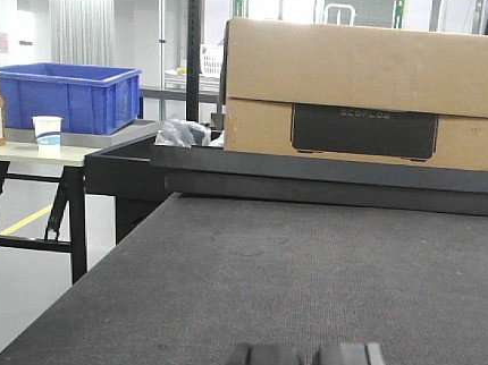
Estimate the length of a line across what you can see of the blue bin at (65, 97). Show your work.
True span ~ 39.6 cm
Edge pixels: (0, 92), (139, 103)
Span in the image = sqrt((139 - 0)**2 + (103 - 92)**2) = 139 px
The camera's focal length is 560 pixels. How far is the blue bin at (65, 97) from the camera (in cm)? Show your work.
Depth = focal length * true span / span in the image = 560 * 39.6 / 139 = 159.5 cm
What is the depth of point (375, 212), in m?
0.883
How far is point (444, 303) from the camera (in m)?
0.571
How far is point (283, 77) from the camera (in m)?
0.941
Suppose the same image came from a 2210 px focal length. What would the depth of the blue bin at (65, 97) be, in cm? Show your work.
Depth = focal length * true span / span in the image = 2210 * 39.6 / 139 = 629.6 cm
